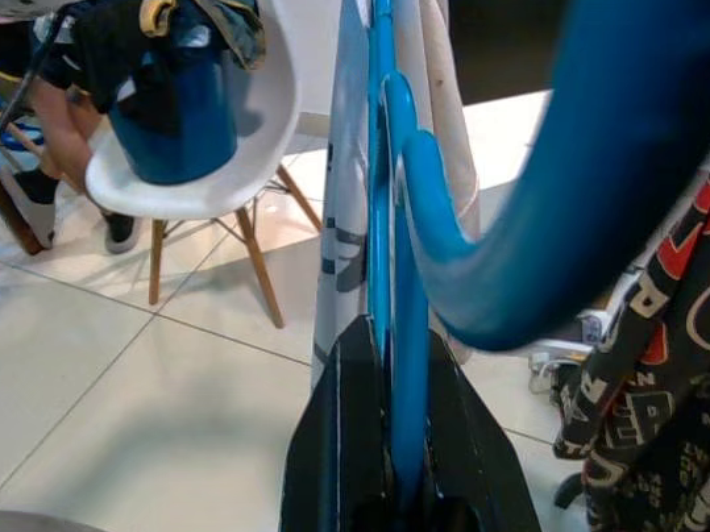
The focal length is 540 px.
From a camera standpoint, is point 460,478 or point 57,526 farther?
point 57,526

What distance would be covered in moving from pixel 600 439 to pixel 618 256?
20.87 inches

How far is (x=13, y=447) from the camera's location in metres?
1.025

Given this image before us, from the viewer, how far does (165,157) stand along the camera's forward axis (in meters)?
0.943

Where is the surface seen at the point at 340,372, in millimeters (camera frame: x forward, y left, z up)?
(76, 2, -15)

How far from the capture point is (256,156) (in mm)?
1021

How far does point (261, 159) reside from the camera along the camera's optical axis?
100.8 cm

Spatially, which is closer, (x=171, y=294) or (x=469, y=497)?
(x=469, y=497)

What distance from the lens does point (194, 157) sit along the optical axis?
0.962m

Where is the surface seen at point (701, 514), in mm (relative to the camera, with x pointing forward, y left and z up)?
(466, -297, -213)

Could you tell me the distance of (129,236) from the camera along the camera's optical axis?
145.0 centimetres

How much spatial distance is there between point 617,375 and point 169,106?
2.550 ft

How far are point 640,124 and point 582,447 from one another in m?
0.545

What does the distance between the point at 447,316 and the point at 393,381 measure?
0.048 feet

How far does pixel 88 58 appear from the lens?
2.713 feet

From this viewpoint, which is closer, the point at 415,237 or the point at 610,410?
the point at 415,237

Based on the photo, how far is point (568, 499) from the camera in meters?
0.860

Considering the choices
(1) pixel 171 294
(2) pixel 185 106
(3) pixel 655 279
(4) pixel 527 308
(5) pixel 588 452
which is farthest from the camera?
(1) pixel 171 294

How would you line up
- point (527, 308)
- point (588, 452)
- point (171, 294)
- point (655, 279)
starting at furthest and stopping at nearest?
point (171, 294)
point (588, 452)
point (655, 279)
point (527, 308)

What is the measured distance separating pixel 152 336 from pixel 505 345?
4.110ft

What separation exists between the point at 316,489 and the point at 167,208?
96.6 centimetres

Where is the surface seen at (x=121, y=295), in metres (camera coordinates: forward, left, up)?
(1.314, 0.586, -0.074)

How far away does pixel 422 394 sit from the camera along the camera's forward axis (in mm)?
71
